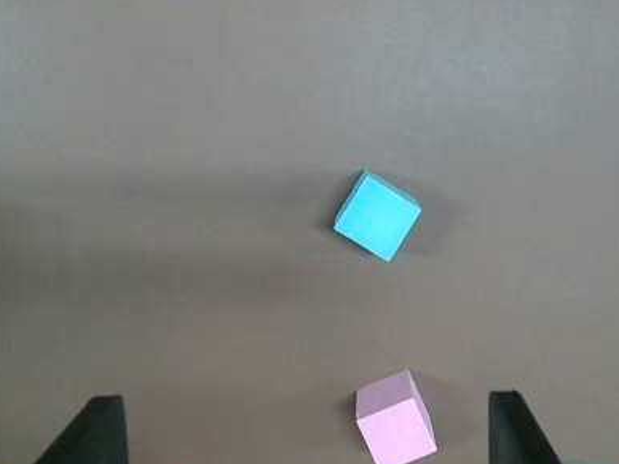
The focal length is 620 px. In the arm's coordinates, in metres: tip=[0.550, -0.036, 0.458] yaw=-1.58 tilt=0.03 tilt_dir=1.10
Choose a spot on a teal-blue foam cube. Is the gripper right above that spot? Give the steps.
Teal-blue foam cube: pixel (375, 217)
Spot straight below the gripper: (348, 188)
Error right in the image ≈ 0.026 m
Error up in the image ≈ -0.020 m
Image right, in the arm's axes = (cos(yaw), sin(yaw)) = (cos(-1.58), sin(-1.58)) = (-0.009, -1.000)
Image up, in the arm's axes = (-sin(yaw), cos(yaw)) = (1.000, -0.009)
Move = error right * image right + error up * image up = 0.026 * (-0.009, -1.000) + (-0.020) * (1.000, -0.009) = (-0.020, -0.026) m
New position = tip + move = (0.550, -0.036) + (-0.020, -0.026) = (0.530, -0.062) m
Distance to move = sqrt((-0.020)^2 + (-0.026)^2) = 0.033 m
Lined up (within 0.02 m)? 0.033 >= 0.02, so no
